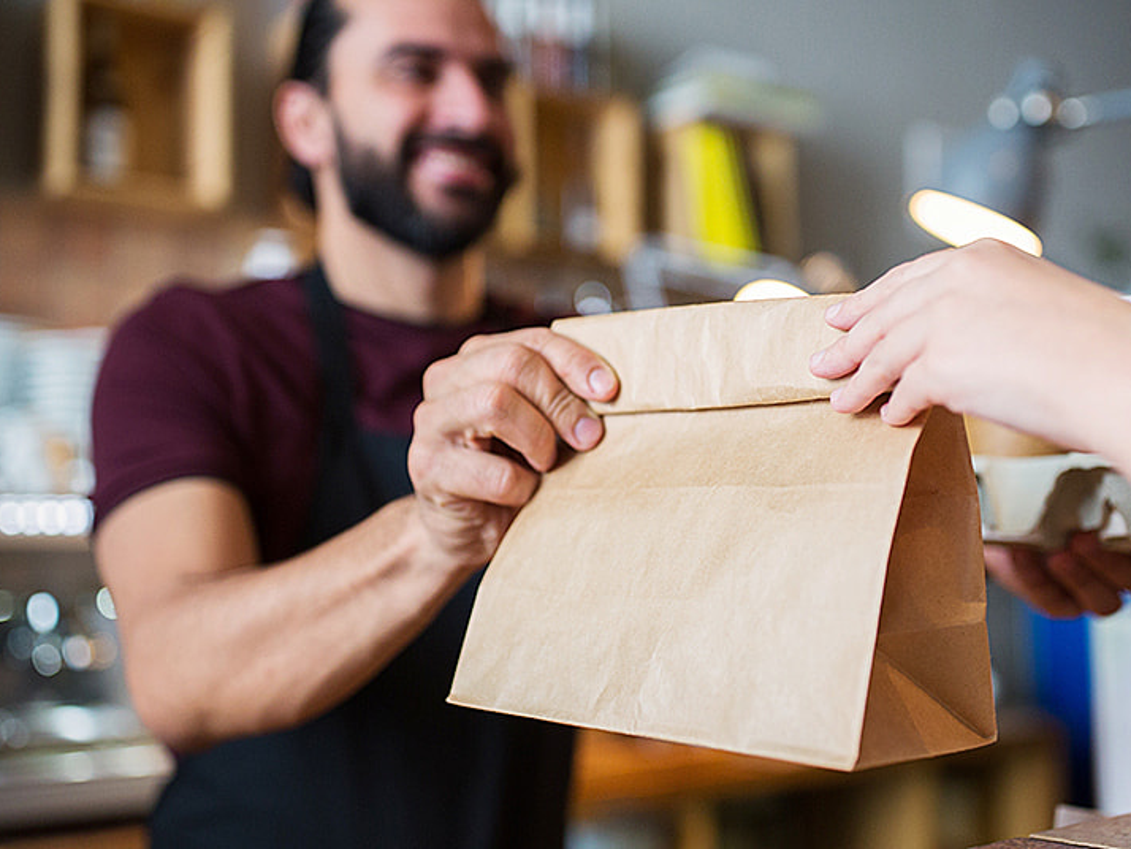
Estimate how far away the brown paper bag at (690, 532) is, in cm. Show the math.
Endpoints: (449, 696), (995, 696)
Actual size ≈ 25.7 cm
Size in the image = 995 - 449 = 546 px
Focal length ≈ 1220 px
Distance = focal length * actual size / size in the image = 1220 * 25.7 / 546 = 57.4 cm
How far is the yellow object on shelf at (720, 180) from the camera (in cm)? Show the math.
Endpoints: (709, 121), (724, 248)
Actual size ≈ 32.3 cm
Size in the image = sqrt((724 - 709)^2 + (248 - 121)^2) = 128 px
Distance = focal length * actual size / size in the image = 1220 * 32.3 / 128 = 307.9 cm
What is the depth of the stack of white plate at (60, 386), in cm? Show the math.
Endpoints: (101, 329), (81, 445)
Actual size ≈ 20.4 cm
Size in the image = sqrt((101 - 81)^2 + (445 - 329)^2) = 118 px
Distance = focal length * actual size / size in the image = 1220 * 20.4 / 118 = 210.9 cm
